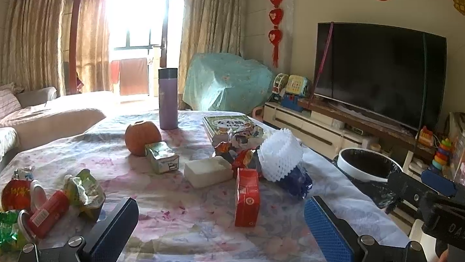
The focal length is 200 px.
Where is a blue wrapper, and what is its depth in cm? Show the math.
Position in the image: (297, 183)
Endpoints: (288, 192), (305, 169)
Apparent size = sqrt((305 - 288)**2 + (192 - 169)**2) = 29 px
Physical size ~ 5.1 cm
Distance from the camera = focal length * physical size / apparent size = 200 * 5.1 / 29 = 35.2 cm
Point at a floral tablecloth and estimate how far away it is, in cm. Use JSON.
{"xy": [193, 243], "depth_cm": 24.8}
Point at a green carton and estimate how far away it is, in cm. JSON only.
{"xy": [162, 157], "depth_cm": 41.0}
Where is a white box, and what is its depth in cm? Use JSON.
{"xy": [208, 172], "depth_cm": 37.6}
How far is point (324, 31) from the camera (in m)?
1.439
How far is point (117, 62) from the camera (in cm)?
321.2
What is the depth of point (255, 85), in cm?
209.2
